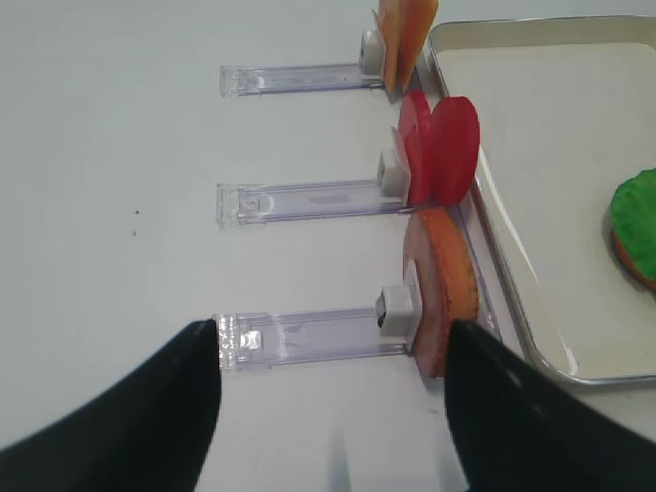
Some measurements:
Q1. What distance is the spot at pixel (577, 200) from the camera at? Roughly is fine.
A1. Around 402 millimeters

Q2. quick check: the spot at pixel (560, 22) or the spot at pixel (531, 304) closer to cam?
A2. The spot at pixel (531, 304)

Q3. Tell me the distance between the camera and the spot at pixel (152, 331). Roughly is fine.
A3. Around 335 millimeters

